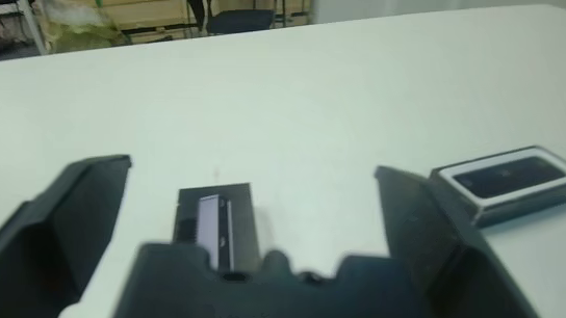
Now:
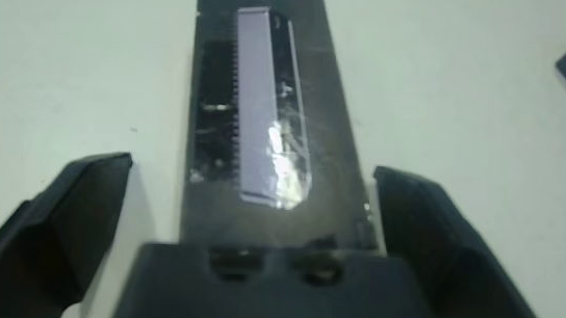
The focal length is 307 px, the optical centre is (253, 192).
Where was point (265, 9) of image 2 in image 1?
[216, 196]
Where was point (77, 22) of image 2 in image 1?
hidden
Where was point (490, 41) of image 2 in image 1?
[372, 183]
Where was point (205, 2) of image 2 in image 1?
[182, 197]
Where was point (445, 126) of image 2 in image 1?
[339, 246]
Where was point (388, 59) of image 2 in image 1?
[301, 208]
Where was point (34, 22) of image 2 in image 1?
hidden
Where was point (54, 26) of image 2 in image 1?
hidden
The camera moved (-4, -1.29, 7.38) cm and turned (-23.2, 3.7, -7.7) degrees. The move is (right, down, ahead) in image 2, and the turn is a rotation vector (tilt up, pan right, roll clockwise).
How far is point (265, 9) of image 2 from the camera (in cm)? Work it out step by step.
Match in image 1: (216, 196)
Lens distortion: small
Corrected for the turn = (216, 196) rotated by (23.2, -3.7, 7.7) degrees = (200, 58)
Parallax in x = 200 - 265 = -65 px
Pixels from centre = 200 - 253 = -53 px
Depth = (focal length * move right - pixels from centre * move ahead) / parallax = (307 * (-4) - (-53) * 7.38) / (-65) = (-1228 - (-391.14)) / (-65) = -836.86 / (-65) = 12.9 cm
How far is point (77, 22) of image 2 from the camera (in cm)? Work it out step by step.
Match in image 1: hidden, so can't triangulate
Depth ≈ 14.6 cm
